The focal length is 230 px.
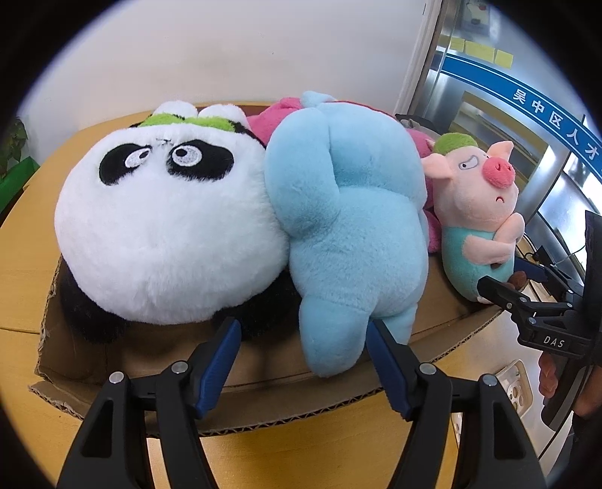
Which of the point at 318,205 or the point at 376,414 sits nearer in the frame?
the point at 318,205

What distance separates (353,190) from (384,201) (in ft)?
0.061

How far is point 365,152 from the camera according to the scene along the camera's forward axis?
0.379ft

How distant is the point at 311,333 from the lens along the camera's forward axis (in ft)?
0.367

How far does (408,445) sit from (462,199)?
0.196m

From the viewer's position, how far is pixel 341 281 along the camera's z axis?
0.111 m

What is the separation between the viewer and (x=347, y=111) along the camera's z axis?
123 millimetres

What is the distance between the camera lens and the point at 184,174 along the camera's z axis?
3.65 inches

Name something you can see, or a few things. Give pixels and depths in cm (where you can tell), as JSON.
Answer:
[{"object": "shallow cardboard box", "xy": [263, 398]}, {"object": "panda plush", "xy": [165, 225], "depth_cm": 8.5}, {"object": "pink plush", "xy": [278, 118]}, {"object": "blue plush", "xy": [346, 225], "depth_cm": 11.3}, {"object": "steel-framed door", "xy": [489, 94]}]

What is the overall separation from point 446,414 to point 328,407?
2.43 inches

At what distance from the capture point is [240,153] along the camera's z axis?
0.370ft

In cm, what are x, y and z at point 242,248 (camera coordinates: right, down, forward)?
(-2.8, -0.5, 10.6)

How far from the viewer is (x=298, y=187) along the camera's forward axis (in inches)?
4.12

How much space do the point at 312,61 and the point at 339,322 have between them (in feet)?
2.803

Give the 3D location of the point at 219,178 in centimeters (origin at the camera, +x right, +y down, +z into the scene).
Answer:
(-3.9, -3.8, 10.0)

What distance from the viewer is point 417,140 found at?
0.755 ft

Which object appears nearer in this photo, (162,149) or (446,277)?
(162,149)

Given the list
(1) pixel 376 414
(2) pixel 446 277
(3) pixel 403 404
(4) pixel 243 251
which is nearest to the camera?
(3) pixel 403 404
